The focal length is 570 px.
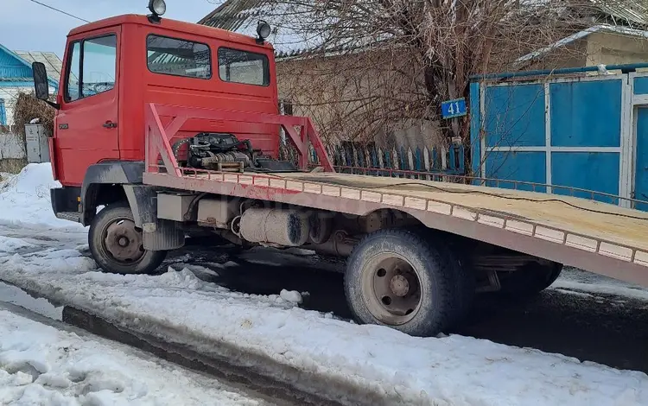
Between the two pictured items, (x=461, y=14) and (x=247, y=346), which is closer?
(x=247, y=346)

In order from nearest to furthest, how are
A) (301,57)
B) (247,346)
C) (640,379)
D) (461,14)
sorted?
(640,379), (247,346), (461,14), (301,57)

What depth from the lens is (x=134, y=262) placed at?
650cm

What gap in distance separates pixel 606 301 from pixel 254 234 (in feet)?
11.3

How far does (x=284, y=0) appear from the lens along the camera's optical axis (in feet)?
32.3

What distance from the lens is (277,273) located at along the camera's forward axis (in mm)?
6777

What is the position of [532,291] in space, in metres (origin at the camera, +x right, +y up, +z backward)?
(2.08, -0.88, -5.68)

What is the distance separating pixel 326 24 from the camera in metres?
9.59

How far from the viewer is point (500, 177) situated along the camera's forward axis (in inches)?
352

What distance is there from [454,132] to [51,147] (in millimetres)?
5973

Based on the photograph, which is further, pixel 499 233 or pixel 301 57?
pixel 301 57

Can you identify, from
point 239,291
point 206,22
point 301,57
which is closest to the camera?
point 239,291

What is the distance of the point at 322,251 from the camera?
5.73 m

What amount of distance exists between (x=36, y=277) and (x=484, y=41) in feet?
22.8

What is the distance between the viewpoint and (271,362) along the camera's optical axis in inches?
158

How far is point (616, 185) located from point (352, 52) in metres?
4.57

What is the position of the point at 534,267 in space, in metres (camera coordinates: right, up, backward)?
(1.93, -0.59, -5.23)

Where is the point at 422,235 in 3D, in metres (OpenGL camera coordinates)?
(0.74, -0.24, -4.27)

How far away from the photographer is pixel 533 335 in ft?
15.0

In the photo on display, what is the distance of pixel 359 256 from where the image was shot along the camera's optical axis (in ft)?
14.9

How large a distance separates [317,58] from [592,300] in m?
6.44

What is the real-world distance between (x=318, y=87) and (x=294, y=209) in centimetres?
587

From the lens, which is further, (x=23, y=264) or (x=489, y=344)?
(x=23, y=264)
